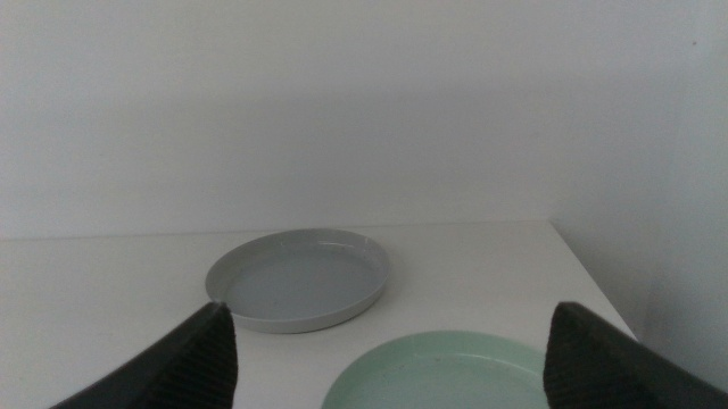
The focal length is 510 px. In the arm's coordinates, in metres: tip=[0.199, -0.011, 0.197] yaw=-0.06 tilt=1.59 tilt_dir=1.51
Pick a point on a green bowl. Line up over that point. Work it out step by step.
Green bowl: pixel (443, 369)
Spot straight below the gripper: below the image
Offset right in the image ~ 0.044 m
Offset up in the image ~ 0.233 m
Image right, in the arm's axes = (cos(yaw), sin(yaw)) = (cos(-0.06), sin(-0.06)) = (0.998, -0.060)
Image up, in the arm's axes = (-sin(yaw), cos(yaw)) = (0.060, 0.998)
Move = offset right * image right + offset up * image up = 0.044 * (0.998, -0.060) + 0.233 * (0.060, 0.998) = (0.058, 0.230) m
Goal = tip + move = (0.199, -0.011) + (0.058, 0.230) = (0.257, 0.219) m
Distance to move = sqrt(0.058**2 + 0.230**2) = 0.237 m
Lined up before the move (within 0.02 m)? 0.237 >= 0.02, so no
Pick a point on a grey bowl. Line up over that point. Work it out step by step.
Grey bowl: pixel (298, 278)
Spot straight below the gripper: below the image
Offset right in the image ~ -0.086 m
Offset up in the image ~ 0.386 m
Image right, in the arm's axes = (cos(yaw), sin(yaw)) = (cos(-0.06), sin(-0.06)) = (0.998, -0.060)
Image up, in the arm's axes = (-sin(yaw), cos(yaw)) = (0.060, 0.998)
Move = offset right * image right + offset up * image up = -0.086 * (0.998, -0.060) + 0.386 * (0.060, 0.998) = (-0.063, 0.390) m
Goal = tip + move = (0.199, -0.011) + (-0.063, 0.390) = (0.136, 0.379) m
Distance to move = sqrt((-0.063)**2 + 0.390**2) = 0.395 m
Lined up before the move (within 0.02 m)? 0.395 >= 0.02, so no
